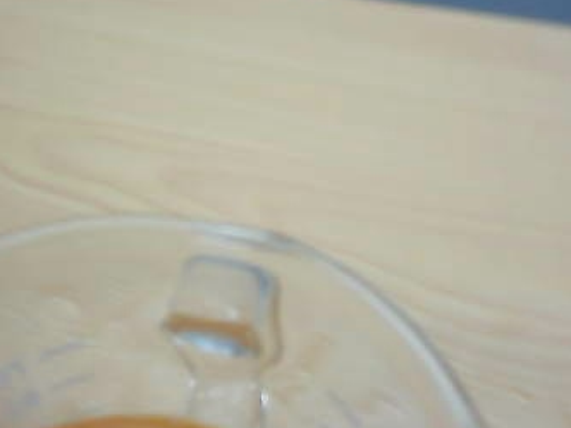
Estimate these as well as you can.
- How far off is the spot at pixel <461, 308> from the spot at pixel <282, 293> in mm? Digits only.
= 65
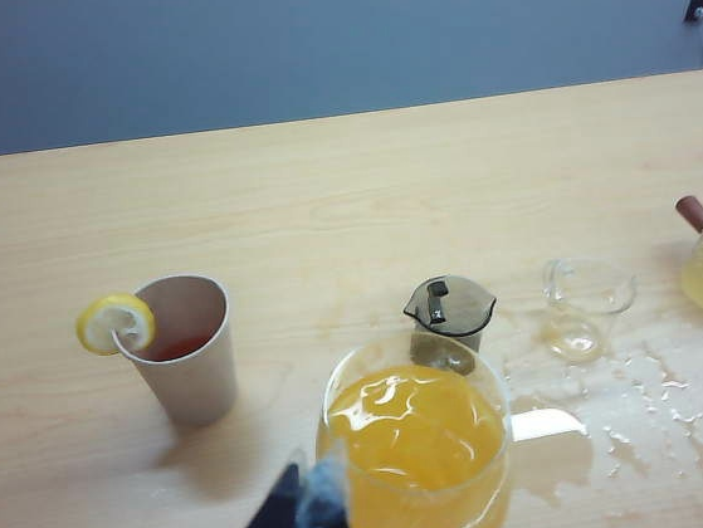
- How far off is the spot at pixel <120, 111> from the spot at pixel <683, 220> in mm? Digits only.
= 1682
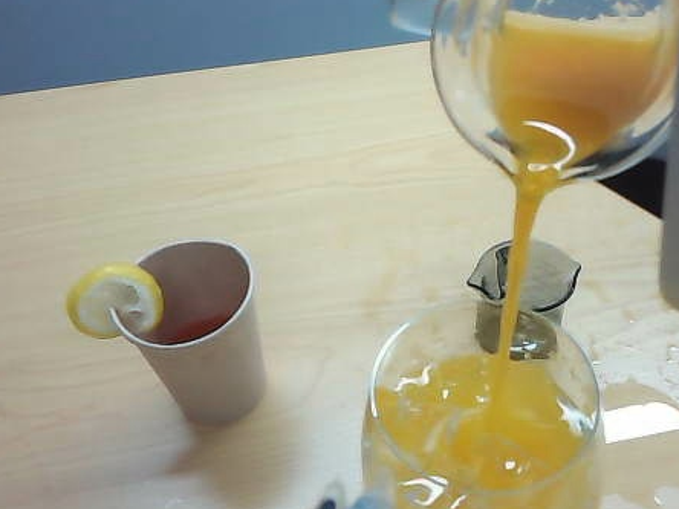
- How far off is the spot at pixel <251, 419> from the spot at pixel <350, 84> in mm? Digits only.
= 372
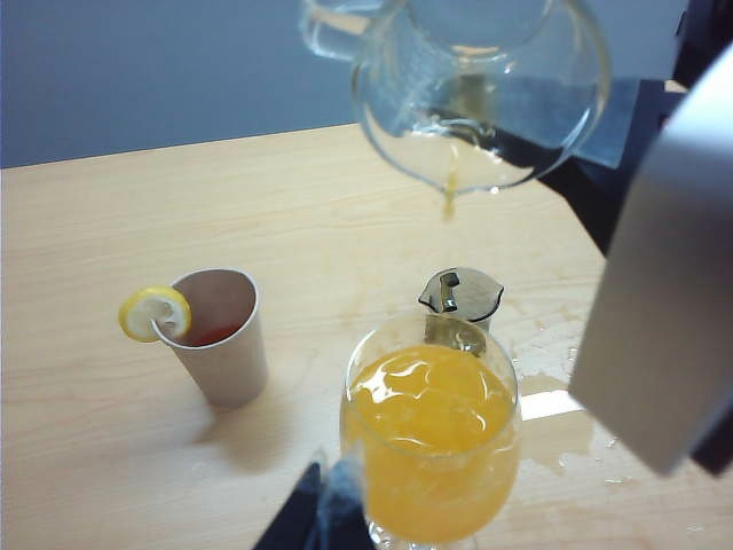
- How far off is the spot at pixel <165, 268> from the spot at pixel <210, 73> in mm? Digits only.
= 270
